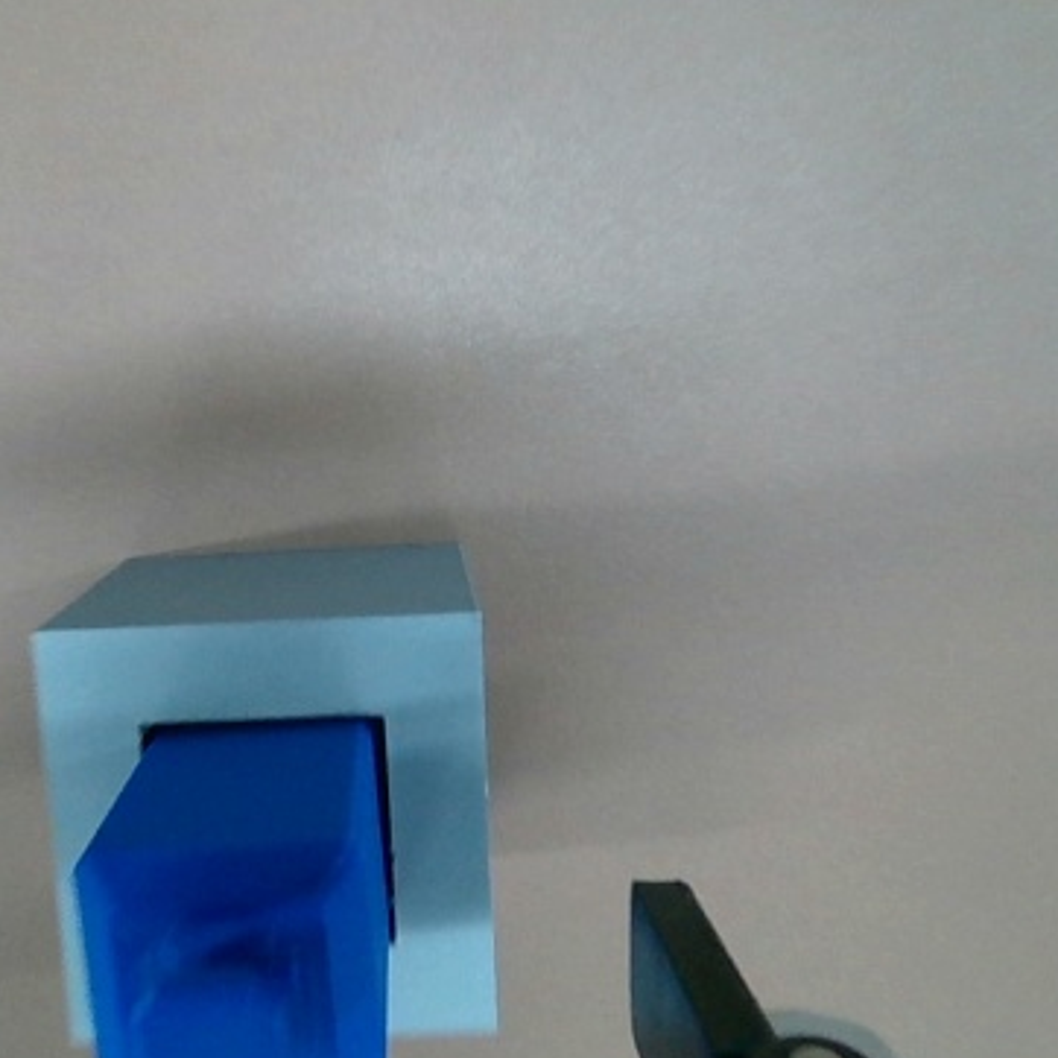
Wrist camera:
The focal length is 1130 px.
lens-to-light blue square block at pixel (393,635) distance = 224 mm
